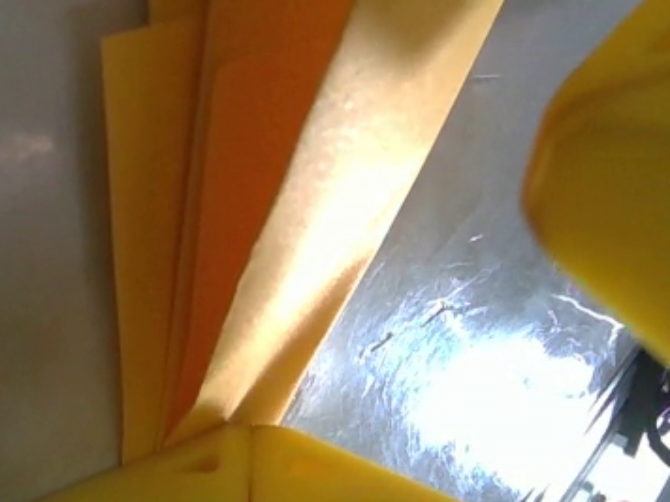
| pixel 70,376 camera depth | 67 mm |
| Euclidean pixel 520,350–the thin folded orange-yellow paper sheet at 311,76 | 132 mm |
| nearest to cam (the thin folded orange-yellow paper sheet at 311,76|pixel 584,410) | the thin folded orange-yellow paper sheet at 311,76 |
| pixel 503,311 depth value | 161 mm |
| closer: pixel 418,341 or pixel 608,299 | pixel 608,299 |
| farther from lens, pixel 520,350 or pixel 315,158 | pixel 520,350 |
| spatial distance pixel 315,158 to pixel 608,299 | 29 mm |
